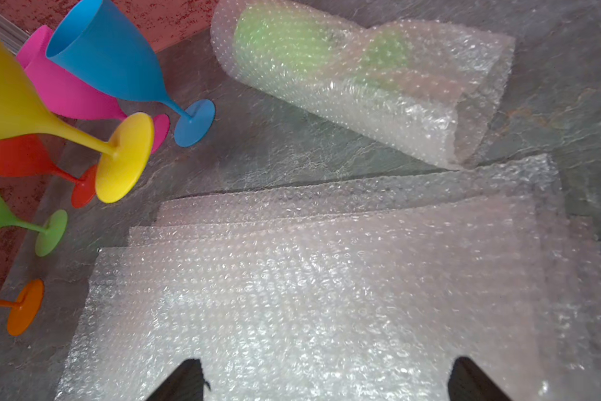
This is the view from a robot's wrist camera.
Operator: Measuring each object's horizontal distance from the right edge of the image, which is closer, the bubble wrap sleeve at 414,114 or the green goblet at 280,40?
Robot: The bubble wrap sleeve.
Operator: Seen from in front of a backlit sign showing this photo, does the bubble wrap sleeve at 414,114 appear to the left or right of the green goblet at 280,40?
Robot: Right.
